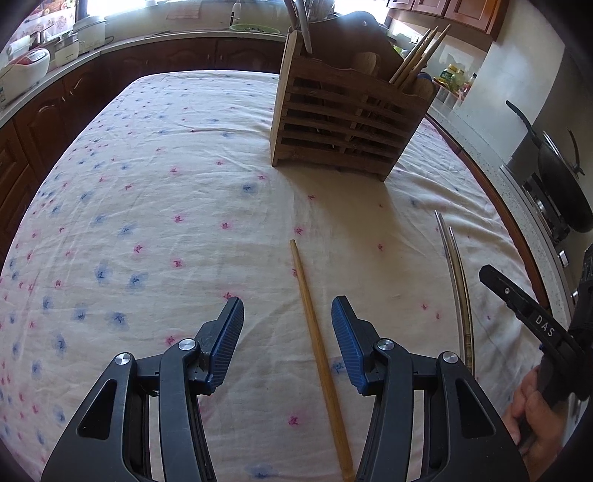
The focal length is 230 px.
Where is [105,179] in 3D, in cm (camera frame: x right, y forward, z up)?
(-18.2, 17.2, 6.5)

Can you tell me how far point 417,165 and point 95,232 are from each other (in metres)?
0.426

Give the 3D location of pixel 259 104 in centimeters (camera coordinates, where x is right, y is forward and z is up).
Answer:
(-4.0, 31.0, 21.8)

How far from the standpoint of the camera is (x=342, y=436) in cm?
10.1

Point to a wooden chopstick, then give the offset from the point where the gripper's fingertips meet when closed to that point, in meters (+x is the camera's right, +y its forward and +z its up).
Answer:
[319,352], offset (0.022, 0.002, -0.035)

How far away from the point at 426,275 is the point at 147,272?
23.6 centimetres

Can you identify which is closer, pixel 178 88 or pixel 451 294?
pixel 451 294

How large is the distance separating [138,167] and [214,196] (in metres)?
0.095

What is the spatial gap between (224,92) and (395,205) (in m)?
0.328

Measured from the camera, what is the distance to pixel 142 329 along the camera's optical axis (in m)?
0.116

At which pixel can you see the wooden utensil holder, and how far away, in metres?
(341,122), 0.191 metres

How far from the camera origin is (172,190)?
18.1 cm

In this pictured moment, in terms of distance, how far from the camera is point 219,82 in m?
0.351

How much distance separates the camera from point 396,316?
158 millimetres

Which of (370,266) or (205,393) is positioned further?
(370,266)

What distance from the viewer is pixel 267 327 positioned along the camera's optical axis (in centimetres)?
13.6

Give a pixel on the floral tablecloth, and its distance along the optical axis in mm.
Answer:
[148,185], 178 mm

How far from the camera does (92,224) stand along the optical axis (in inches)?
5.66

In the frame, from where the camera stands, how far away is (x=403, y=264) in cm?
18.9

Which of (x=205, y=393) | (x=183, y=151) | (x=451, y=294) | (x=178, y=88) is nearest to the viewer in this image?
(x=205, y=393)
